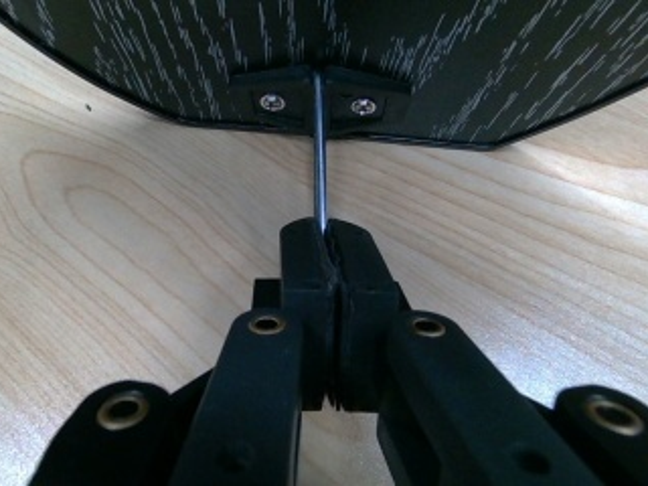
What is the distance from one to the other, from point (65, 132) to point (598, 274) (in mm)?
161

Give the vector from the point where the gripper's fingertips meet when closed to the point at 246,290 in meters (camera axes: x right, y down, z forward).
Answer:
(-0.019, 0.006, -0.001)

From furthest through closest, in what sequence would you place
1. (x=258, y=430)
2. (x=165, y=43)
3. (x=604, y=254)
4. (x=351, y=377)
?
(x=604, y=254), (x=165, y=43), (x=351, y=377), (x=258, y=430)

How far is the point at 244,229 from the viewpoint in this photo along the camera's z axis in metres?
0.121

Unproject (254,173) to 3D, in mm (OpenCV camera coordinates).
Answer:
(-21, -21, 131)

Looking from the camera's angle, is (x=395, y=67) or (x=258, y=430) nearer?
(x=258, y=430)

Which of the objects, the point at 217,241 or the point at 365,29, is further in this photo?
the point at 217,241

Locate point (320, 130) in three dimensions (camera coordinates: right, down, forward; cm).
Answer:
(-0.1, -2.5, 9.8)

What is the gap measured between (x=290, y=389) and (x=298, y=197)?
0.255 ft

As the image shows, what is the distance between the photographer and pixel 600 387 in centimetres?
6.3

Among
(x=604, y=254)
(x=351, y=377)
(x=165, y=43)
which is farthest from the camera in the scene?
(x=604, y=254)

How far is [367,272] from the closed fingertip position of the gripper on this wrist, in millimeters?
34

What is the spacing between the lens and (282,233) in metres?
0.094

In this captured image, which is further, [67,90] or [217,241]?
[67,90]

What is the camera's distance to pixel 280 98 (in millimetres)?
96

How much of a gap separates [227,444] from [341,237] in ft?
0.170

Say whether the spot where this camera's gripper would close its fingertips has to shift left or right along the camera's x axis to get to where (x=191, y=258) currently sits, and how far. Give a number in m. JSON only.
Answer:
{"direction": "left", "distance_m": 0.034}

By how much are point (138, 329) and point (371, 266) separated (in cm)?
6.1

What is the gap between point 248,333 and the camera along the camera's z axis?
68 mm

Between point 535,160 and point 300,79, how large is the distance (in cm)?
8.6

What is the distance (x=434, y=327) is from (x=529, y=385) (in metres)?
0.047

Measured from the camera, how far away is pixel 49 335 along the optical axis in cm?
10.2

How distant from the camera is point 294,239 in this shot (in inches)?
3.58

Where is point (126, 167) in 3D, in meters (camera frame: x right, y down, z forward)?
(-0.060, -0.023, 0.129)

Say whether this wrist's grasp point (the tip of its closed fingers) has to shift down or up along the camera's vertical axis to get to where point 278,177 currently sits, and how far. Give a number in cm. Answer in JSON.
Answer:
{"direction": "up", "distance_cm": 2.6}

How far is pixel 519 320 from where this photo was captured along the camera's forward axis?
0.372 ft

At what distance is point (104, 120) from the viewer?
0.453ft
